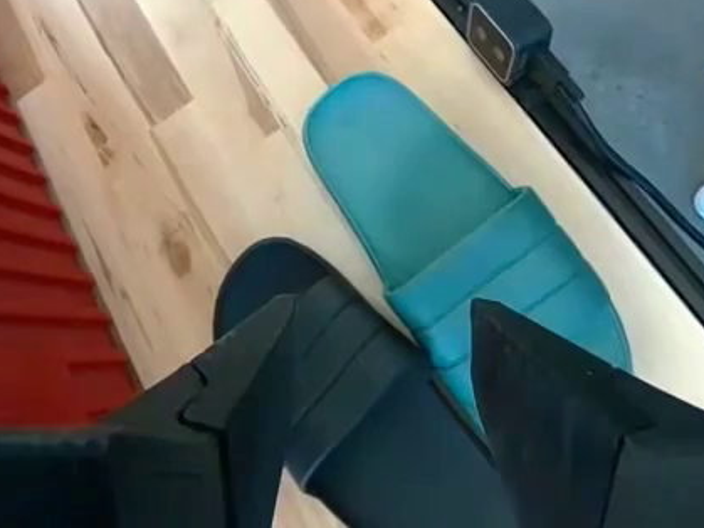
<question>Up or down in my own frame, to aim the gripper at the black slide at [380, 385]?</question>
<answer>down</answer>
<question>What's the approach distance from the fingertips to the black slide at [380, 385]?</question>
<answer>about 148 mm</answer>
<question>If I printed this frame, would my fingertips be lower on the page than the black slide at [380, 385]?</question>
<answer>no</answer>
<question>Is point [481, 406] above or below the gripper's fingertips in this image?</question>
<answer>below</answer>
